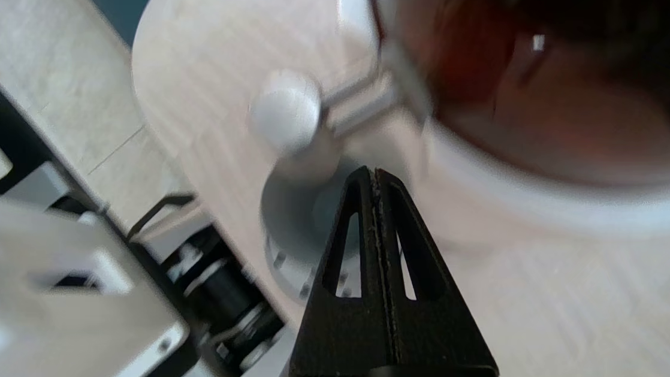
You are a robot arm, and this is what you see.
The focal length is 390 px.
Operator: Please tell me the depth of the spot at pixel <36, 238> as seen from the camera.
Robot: 34 cm.
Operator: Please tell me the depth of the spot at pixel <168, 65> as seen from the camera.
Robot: 44 cm.
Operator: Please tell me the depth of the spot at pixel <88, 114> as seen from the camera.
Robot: 142 cm.
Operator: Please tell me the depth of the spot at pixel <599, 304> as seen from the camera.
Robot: 34 cm.
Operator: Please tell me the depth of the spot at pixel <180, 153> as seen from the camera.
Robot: 42 cm.
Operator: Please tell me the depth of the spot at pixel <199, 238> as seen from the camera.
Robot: 97 cm.
